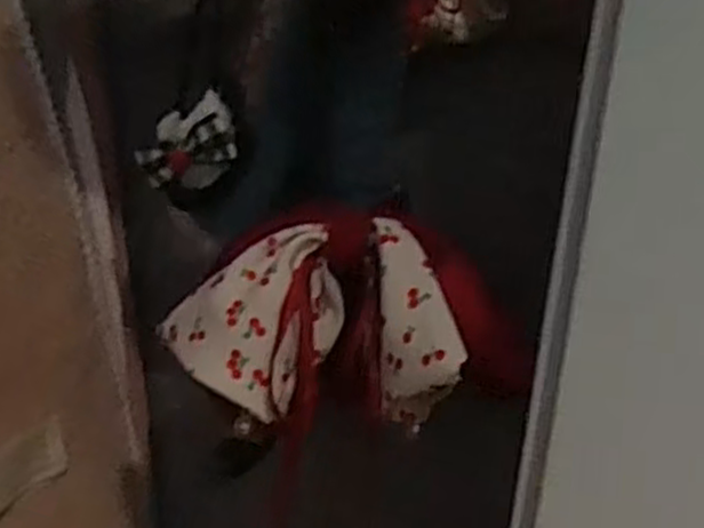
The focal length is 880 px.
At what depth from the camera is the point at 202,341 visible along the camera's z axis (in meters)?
0.374

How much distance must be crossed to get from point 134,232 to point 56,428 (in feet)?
0.504

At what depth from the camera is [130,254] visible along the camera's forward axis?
1.911ft

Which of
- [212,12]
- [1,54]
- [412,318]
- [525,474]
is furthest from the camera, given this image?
[1,54]

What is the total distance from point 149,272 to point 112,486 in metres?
0.147

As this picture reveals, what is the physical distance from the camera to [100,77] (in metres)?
0.559

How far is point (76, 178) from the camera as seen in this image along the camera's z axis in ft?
1.686

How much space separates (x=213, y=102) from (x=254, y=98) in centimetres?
2.0

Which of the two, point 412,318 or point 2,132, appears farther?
point 2,132

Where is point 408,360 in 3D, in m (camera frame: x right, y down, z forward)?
(0.022, 0.037, 0.339)

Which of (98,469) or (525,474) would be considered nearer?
(525,474)

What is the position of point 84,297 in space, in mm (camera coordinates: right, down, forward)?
(-151, 19, 502)

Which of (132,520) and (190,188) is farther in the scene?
(132,520)

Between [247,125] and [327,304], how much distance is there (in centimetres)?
10.1

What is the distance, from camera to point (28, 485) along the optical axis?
0.464m

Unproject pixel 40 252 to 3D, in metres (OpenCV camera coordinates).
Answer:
(-0.167, -0.006, 0.479)

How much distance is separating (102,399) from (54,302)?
65 millimetres

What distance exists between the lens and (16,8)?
50.0 cm

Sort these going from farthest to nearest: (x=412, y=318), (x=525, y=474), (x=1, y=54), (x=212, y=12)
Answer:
(x=1, y=54), (x=212, y=12), (x=412, y=318), (x=525, y=474)

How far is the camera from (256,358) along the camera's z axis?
1.213ft

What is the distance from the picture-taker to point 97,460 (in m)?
0.505

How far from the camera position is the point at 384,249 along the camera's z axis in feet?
1.181

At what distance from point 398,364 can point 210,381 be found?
3.25 inches
